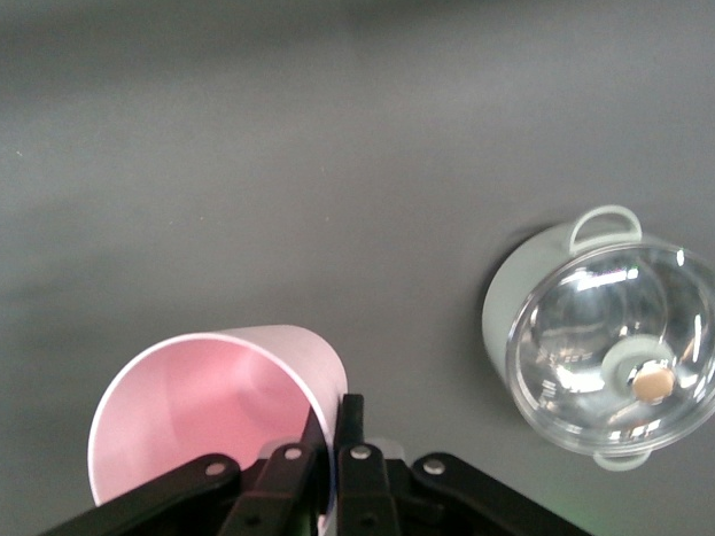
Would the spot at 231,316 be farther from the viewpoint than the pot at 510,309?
yes
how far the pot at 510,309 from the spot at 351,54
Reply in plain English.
The pot at 510,309 and the spot at 351,54 sit about 0.343 m from each other.
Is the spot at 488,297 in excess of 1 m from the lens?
no
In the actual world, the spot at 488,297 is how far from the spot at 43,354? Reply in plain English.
As the crow flies, the spot at 488,297 to the spot at 43,354 is 0.634 m.
